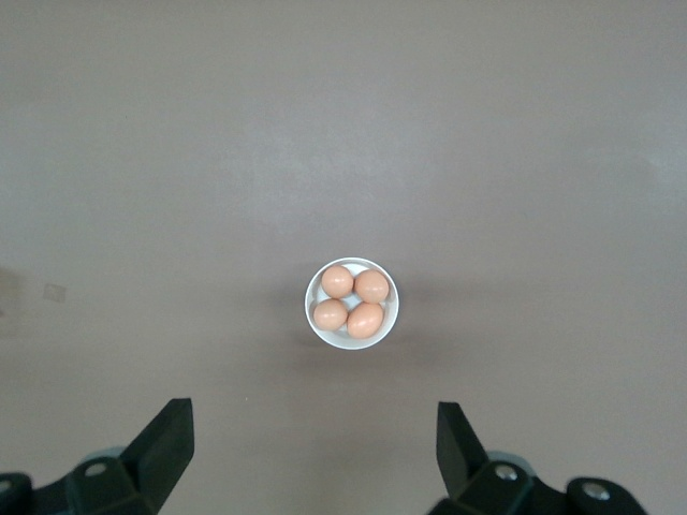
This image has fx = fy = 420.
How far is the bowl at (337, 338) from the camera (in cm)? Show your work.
Real size ≈ 12.1 cm
Edges: (305, 303), (398, 303)
Size in the image = 398 - 305 = 93 px
Distance from the camera = focal length · real size / size in the image = 420 · 12.1 / 93 = 54.6 cm
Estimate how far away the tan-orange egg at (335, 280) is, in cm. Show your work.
Real size ≈ 4.1 cm
Edges: (326, 270), (348, 293)
Size in the image = √((348 - 326)² + (293 - 270)²) = 32 px
Distance from the camera = focal length · real size / size in the image = 420 · 4.1 / 32 = 53.8 cm
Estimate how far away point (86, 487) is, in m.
0.098
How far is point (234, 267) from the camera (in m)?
0.573
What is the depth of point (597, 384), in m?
0.597
